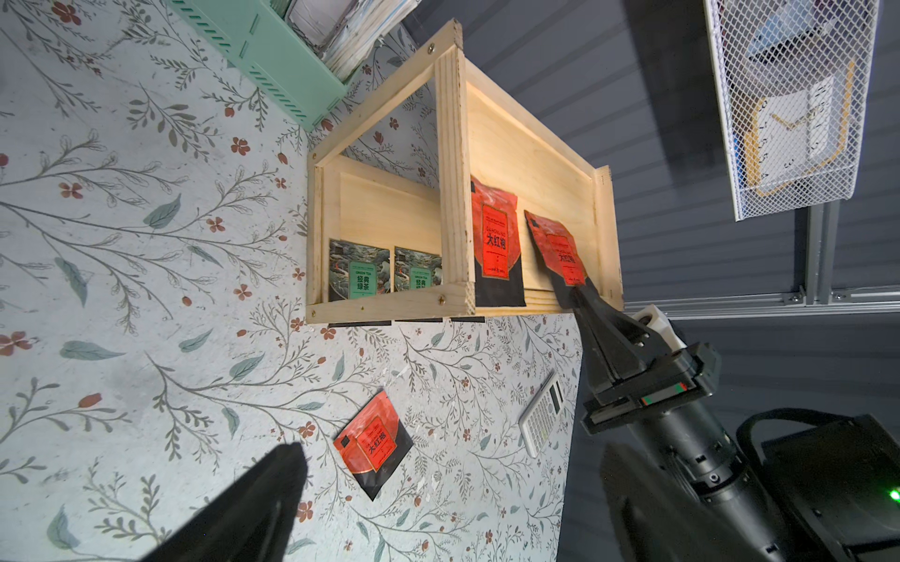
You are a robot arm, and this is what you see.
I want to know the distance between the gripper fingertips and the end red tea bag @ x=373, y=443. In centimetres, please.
~32.4 cm

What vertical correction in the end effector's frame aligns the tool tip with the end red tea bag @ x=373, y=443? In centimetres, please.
down by 24.5 cm

